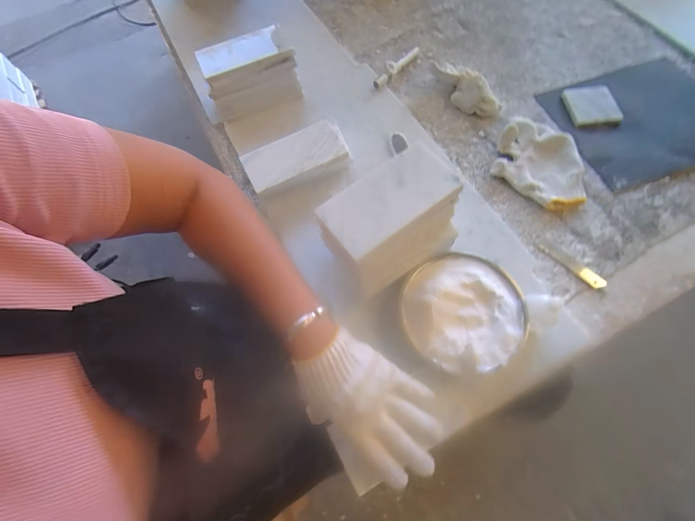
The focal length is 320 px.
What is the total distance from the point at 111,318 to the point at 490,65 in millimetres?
717

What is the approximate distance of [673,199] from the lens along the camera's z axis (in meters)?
0.481

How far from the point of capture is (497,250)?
1.513 ft

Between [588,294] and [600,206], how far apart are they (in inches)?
5.87

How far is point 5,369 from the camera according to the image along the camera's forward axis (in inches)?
6.63

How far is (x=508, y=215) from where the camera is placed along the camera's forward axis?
491 millimetres

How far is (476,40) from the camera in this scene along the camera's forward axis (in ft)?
2.083

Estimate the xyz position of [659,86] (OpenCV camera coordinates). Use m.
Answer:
(0.534, -0.298, 0.546)

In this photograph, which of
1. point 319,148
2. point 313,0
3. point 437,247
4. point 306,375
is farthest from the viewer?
point 313,0

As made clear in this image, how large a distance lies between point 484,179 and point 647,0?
2.291 feet

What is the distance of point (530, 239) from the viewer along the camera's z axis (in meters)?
0.471

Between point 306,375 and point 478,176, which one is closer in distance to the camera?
point 306,375

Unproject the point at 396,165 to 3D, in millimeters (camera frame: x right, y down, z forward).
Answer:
(57, -109, 366)

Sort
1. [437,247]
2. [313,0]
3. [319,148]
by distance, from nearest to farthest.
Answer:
[437,247]
[319,148]
[313,0]

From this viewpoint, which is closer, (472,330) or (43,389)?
(43,389)

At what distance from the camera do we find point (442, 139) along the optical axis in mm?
551

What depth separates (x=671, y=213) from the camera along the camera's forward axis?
475 millimetres

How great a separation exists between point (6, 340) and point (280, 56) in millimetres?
505

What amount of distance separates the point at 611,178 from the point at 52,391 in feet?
2.284

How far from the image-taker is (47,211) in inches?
7.98

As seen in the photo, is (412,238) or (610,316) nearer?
(412,238)

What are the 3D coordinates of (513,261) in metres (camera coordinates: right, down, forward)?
(0.237, 0.002, 0.456)
